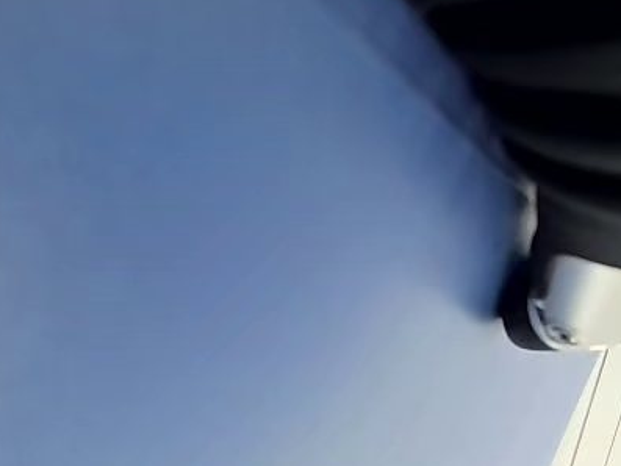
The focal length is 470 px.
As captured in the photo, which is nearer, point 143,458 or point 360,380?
point 143,458

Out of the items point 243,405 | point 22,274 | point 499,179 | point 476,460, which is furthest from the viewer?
point 476,460

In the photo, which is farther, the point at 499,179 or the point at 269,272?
the point at 499,179

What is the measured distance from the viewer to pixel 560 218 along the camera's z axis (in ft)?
0.24

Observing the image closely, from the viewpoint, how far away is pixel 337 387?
3.07 inches

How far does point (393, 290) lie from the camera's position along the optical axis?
8.1 centimetres

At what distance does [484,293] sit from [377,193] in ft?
0.13

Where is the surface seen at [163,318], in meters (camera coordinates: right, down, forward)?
(-0.018, 0.010, 0.056)

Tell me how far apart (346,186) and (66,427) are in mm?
46

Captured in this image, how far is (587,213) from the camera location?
0.227ft

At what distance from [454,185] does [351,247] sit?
0.077 ft

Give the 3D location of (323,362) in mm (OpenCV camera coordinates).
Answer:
(2, 21, 74)

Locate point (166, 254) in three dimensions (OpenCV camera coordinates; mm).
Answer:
(-16, 2, 55)

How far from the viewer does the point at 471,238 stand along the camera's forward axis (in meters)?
0.09

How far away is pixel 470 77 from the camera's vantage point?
6.6cm

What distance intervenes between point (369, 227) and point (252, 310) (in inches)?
0.90

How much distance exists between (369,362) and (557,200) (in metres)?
0.04

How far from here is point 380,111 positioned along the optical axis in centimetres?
6.9

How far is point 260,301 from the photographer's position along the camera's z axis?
6.4cm

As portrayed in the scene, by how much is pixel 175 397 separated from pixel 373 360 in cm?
3.7

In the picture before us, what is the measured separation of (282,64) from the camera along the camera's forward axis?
0.190ft

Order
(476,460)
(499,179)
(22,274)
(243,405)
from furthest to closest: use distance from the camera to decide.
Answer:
(476,460), (499,179), (243,405), (22,274)

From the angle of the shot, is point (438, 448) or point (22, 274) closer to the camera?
point (22, 274)
